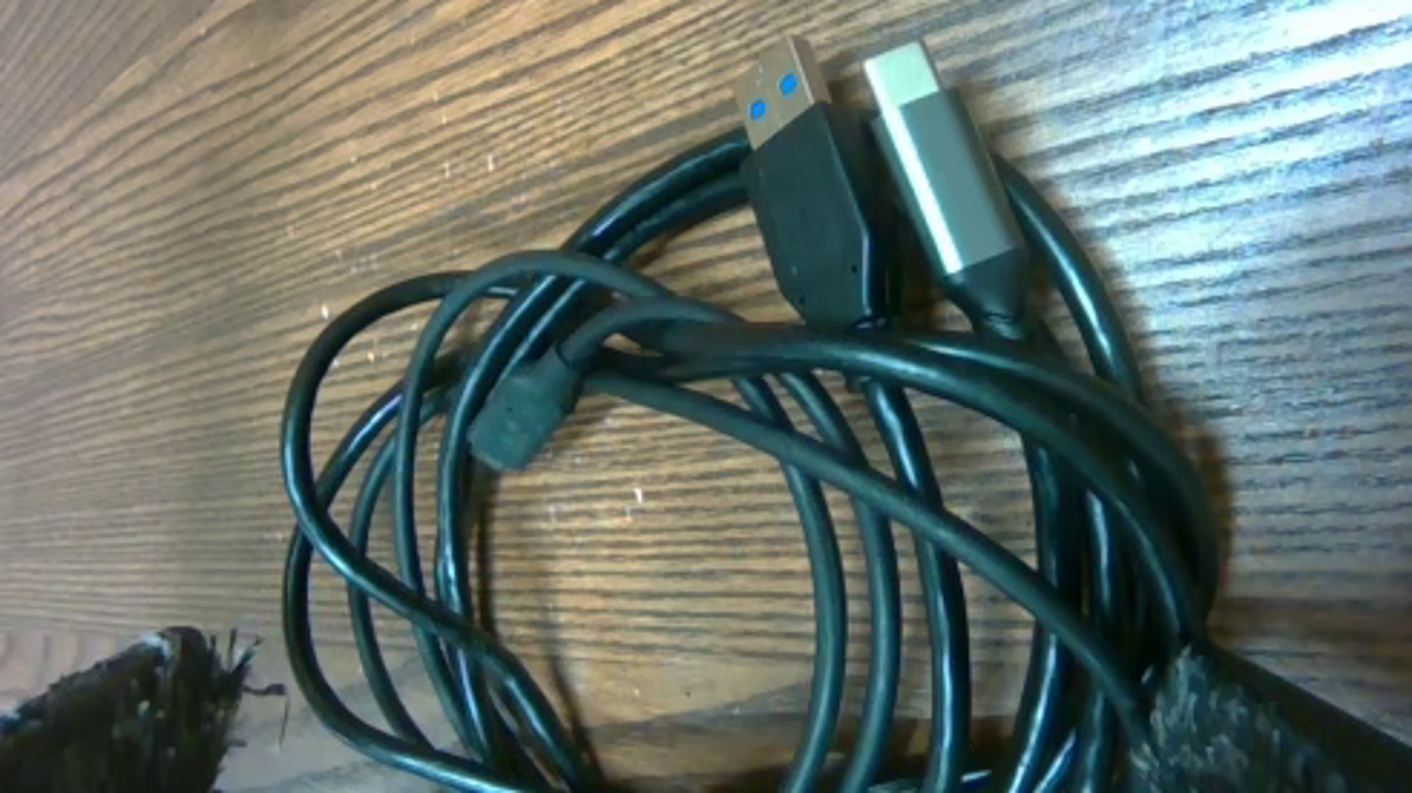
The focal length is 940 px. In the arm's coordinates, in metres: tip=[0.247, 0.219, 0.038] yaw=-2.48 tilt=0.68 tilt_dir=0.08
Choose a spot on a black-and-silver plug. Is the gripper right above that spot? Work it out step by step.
Black-and-silver plug: at (959, 211)
Where the gripper would land: (873, 574)
Error right in the picture ≈ 0.015 m
Error up in the picture ≈ 0.049 m
Picture right, in the arm's axes = (cos(yaw), sin(yaw)) = (cos(-2.48), sin(-2.48)) = (-0.789, -0.614)
Picture up, in the arm's axes = (-sin(yaw), cos(yaw)) = (0.614, -0.789)
Move = error right × picture right + error up × picture up = 0.015 × (-0.789, -0.614) + 0.049 × (0.614, -0.789) = (0.018, -0.048) m
Target = tip + move = (0.247, 0.219) + (0.018, -0.048) = (0.265, 0.171) m
Distance to move = √(0.018² + (-0.048)²) = 0.051 m
Lined up (within 0.02 m)? 0.051 ≥ 0.02, so no
